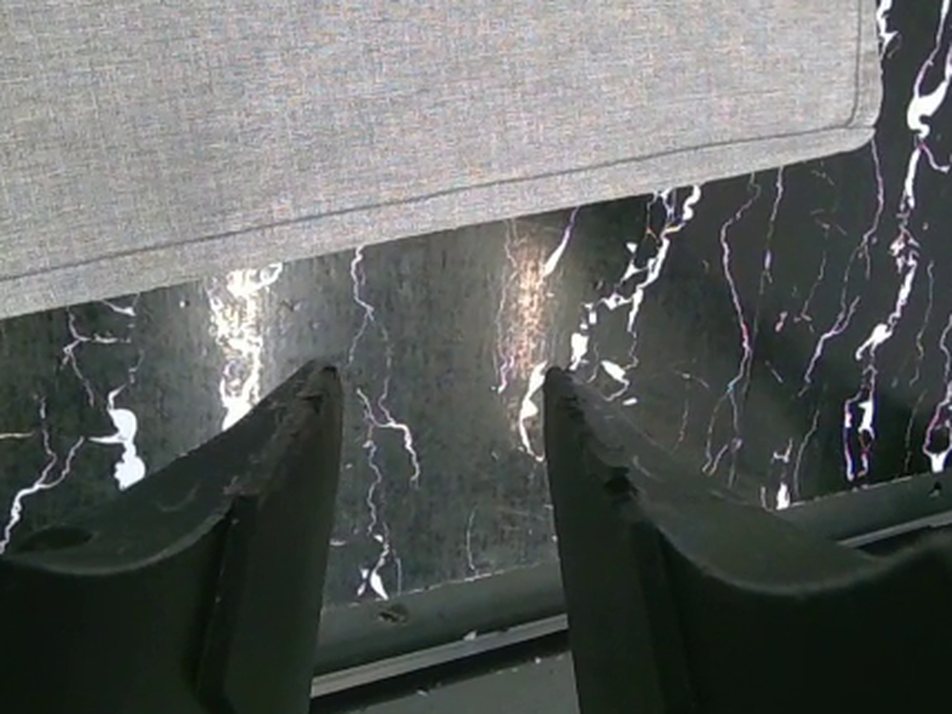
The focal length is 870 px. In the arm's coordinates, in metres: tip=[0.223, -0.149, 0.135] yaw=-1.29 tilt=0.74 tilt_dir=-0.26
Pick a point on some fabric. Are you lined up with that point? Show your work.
Fabric: at (123, 12)
Where the gripper would land, going straight down: (271, 243)
Offset right in the picture ≈ -0.037 m
Offset up in the picture ≈ 0.065 m
Picture right, in the arm's axes = (cos(yaw), sin(yaw)) = (cos(-1.29), sin(-1.29)) = (0.277, -0.961)
Picture up, in the arm's axes = (-sin(yaw), cos(yaw)) = (0.961, 0.277)
Move = offset right * picture right + offset up * picture up = -0.037 * (0.277, -0.961) + 0.065 * (0.961, 0.277) = (0.052, 0.054) m
Goal = tip + move = (0.223, -0.149) + (0.052, 0.054) = (0.275, -0.095) m
Length of the move = sqrt(0.052^2 + 0.054^2) = 0.075 m
Lined up (within 0.02 m)? 0.075 >= 0.02, so no
